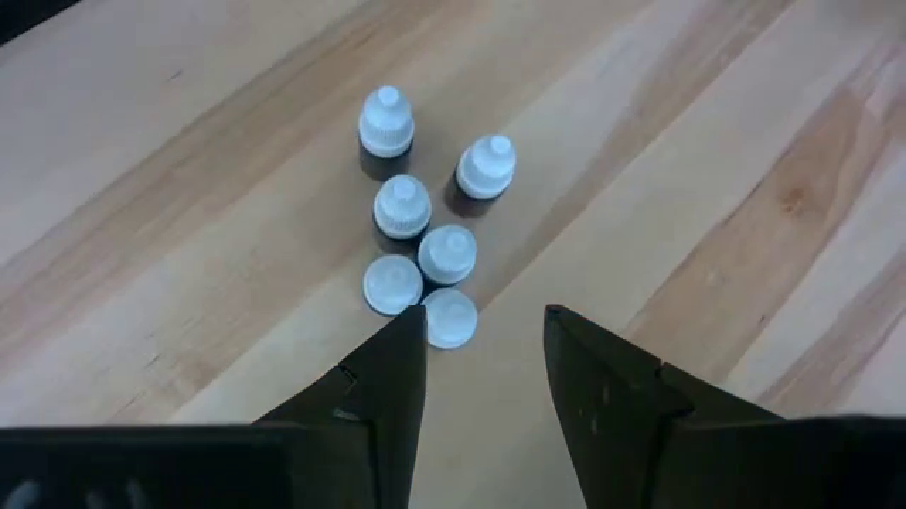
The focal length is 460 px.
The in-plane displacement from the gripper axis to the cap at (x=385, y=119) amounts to 3.0 centimeters left and 4.5 centimeters up.
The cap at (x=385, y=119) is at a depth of 13.6 centimeters.
